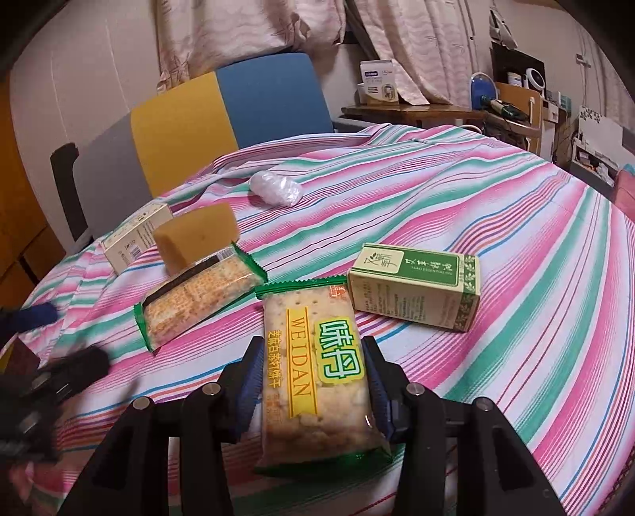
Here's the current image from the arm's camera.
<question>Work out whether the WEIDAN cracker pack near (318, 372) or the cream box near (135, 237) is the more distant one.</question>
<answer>The cream box, it's more distant.</answer>
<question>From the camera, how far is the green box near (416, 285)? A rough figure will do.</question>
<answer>I'd estimate 11 cm.</answer>
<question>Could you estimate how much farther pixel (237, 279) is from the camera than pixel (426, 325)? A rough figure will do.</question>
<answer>Around 4 cm, I think.</answer>
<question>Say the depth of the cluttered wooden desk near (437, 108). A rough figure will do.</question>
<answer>Roughly 73 cm.</answer>
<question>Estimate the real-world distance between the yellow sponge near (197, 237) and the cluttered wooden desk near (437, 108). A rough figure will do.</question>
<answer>About 105 cm.</answer>
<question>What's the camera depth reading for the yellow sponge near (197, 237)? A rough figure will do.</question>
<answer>The camera is 20 cm from the yellow sponge near (197, 237).</answer>
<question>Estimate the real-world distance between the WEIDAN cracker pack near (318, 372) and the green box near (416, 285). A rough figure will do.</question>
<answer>Somewhere around 6 cm.</answer>
